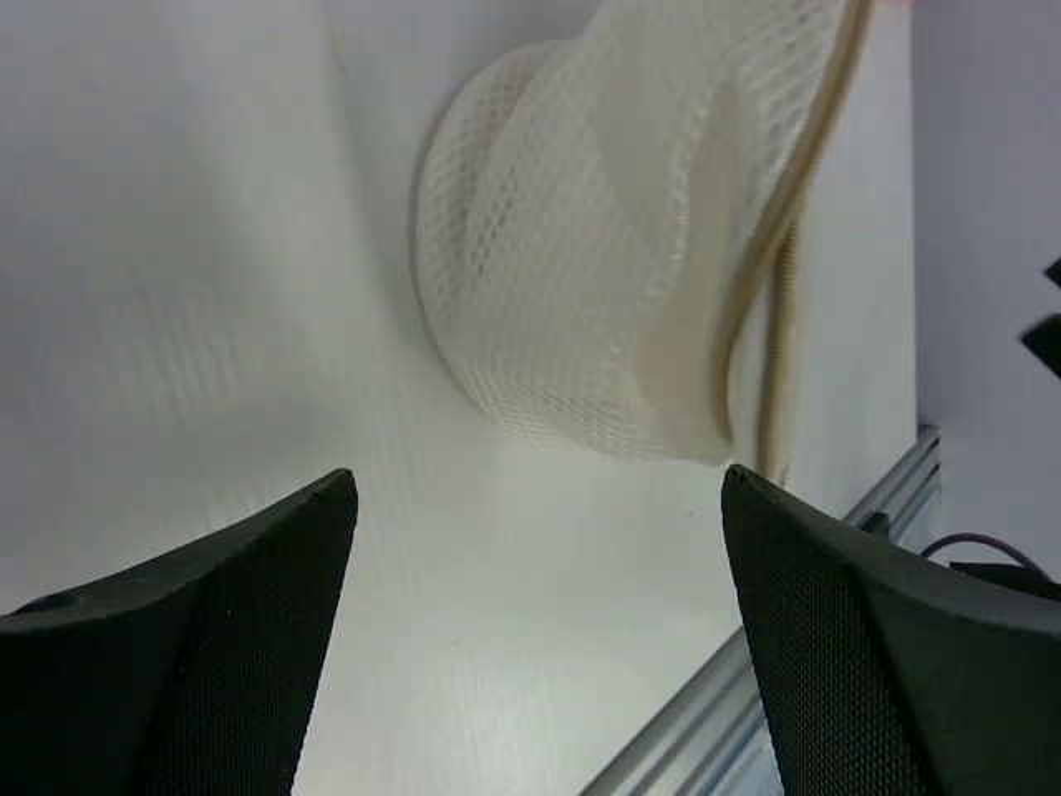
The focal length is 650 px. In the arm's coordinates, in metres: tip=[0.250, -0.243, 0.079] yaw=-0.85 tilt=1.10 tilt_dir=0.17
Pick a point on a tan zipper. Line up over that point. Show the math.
Tan zipper: at (775, 241)
Going straight down, the gripper lands at: (365, 460)
Error right in the picture: about 0.034 m
Error up in the picture: about 0.054 m
Picture right, in the arm's axes = (cos(yaw), sin(yaw)) = (cos(-0.85), sin(-0.85)) = (0.660, -0.751)
Picture up, in the arm's axes = (-sin(yaw), cos(yaw)) = (0.751, 0.660)
Move = error right * picture right + error up * picture up = 0.034 * (0.660, -0.751) + 0.054 * (0.751, 0.660) = (0.063, 0.010) m
New position = tip + move = (0.250, -0.243) + (0.063, 0.010) = (0.313, -0.233) m
Distance to move = sqrt(0.063^2 + 0.010^2) = 0.064 m
Lined up before the move (within 0.02 m)? 0.064 >= 0.02, so no
